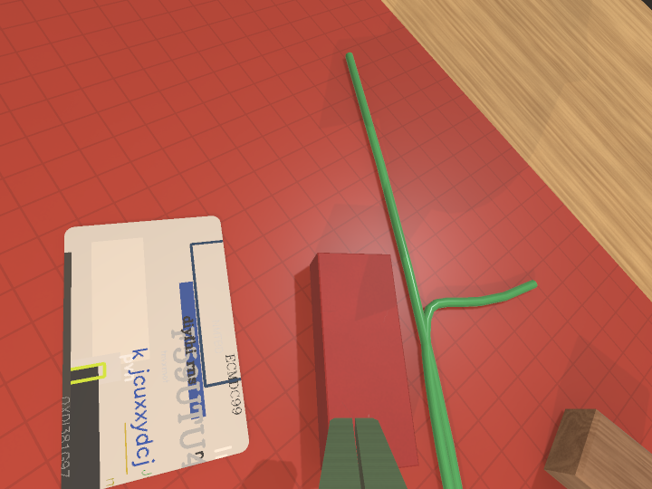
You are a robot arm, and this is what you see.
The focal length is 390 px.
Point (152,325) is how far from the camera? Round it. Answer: Maybe 14 cm.
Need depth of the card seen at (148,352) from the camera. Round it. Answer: Estimated at 13 cm.
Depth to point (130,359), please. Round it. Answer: Close to 13 cm.
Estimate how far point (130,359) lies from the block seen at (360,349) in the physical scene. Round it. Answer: Roughly 8 cm in a straight line.
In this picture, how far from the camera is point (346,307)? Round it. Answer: 14 cm from the camera.
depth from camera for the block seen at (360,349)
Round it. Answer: Approximately 14 cm.
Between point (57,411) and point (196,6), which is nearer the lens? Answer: Point (57,411) is the nearer one.
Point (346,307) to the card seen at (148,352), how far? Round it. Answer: 7 cm
